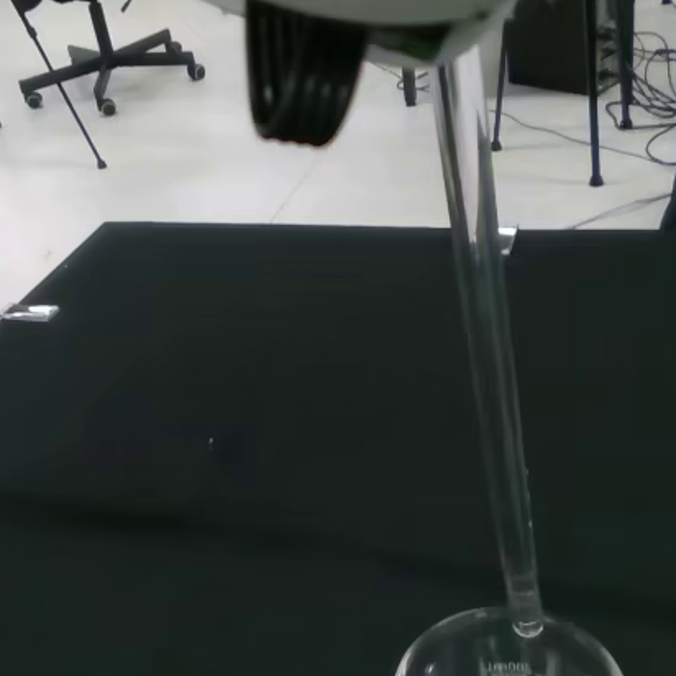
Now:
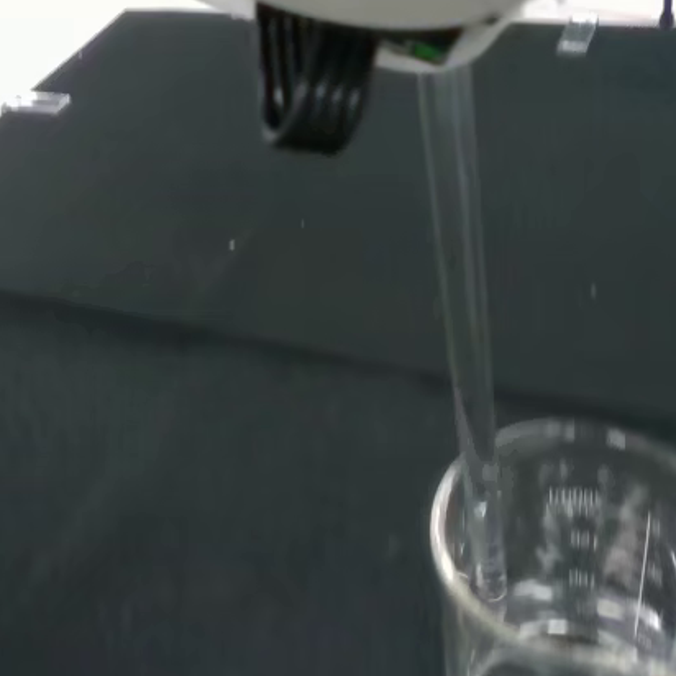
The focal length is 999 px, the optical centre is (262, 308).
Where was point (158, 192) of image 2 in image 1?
[143, 394]
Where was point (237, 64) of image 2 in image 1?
[207, 270]
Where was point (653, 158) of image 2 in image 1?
[574, 350]
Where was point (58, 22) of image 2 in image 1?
[27, 203]
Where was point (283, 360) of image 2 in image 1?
[263, 549]
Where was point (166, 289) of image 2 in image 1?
[155, 486]
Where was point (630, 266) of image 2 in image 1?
[559, 450]
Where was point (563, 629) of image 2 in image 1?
out of view
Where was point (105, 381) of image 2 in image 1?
[105, 576]
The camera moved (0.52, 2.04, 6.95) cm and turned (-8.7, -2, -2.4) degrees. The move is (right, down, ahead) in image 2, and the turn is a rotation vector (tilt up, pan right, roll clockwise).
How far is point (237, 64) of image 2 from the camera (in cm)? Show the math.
Same point in image 1: (207, 270)
Lens distortion: small
Without the rotation = (207, 270) rotated by (8.7, 2, 2.4) degrees = (246, 115)
Disparity in y = 115 − 64 = 51 px
Pixels from centre = 115 − 308 = -193 px
Depth = (focal length × move down − pixels from centre × move ahead) ÷ disparity = (999 × 2.04 − (-193) × 6.95) ÷ 51 = (2037.96 − (-1341.35)) ÷ 51 = 3379.31 ÷ 51 = 66.3 cm
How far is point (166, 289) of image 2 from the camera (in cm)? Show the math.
Same point in image 1: (155, 486)
Lens distortion: small
Without the rotation = (155, 486) rotated by (8.7, 2, 2.4) degrees = (187, 328)
Disparity in y = 328 − 289 = 39 px
Pixels from centre = 328 − 308 = 20 px
Depth = (focal length × move down − pixels from centre × move ahead) ÷ disparity = (999 × 2.04 − 20 × 6.95) ÷ 39 = (2037.96 − 139) ÷ 39 = 1898.96 ÷ 39 = 48.7 cm
